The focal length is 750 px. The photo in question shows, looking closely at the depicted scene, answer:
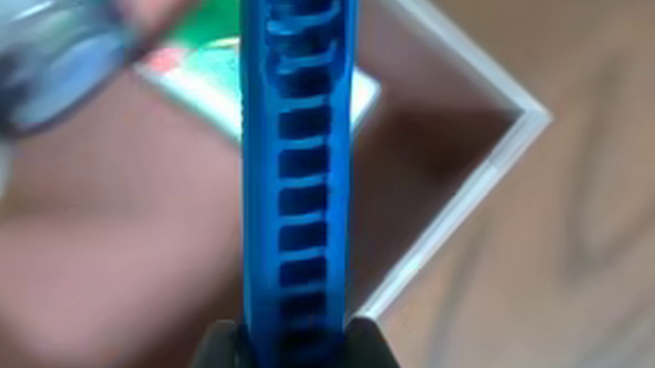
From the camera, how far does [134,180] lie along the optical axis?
12.93 inches

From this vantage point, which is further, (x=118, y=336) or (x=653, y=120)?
(x=653, y=120)

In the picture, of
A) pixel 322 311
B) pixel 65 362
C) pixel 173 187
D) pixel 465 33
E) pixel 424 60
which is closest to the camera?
pixel 322 311

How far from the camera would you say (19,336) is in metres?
0.31

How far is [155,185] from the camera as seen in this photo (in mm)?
330

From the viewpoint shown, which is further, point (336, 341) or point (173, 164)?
point (173, 164)

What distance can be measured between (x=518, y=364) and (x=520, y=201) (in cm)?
7.2

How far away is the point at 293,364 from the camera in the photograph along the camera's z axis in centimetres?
8.3

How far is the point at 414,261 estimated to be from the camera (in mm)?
251

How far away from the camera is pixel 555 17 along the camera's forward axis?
379 mm

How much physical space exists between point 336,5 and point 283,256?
0.03m

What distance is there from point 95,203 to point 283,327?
26.3 cm

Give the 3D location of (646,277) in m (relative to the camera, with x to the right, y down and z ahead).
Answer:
(0.145, 0.041, 0.359)

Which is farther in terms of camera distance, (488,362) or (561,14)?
(561,14)

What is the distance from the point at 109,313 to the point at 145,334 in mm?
18

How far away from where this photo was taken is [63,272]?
1.036ft

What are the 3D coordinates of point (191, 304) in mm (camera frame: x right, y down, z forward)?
(-58, 51, 322)

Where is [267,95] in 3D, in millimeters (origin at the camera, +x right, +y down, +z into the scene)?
(-6, -8, 68)

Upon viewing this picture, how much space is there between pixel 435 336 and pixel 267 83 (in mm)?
284

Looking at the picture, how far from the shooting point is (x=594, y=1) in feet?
1.26

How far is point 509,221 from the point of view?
35.3 centimetres

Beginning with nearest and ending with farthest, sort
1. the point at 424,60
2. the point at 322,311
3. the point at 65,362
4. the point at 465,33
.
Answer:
the point at 322,311 < the point at 424,60 < the point at 65,362 < the point at 465,33

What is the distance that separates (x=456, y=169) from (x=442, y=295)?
56 millimetres
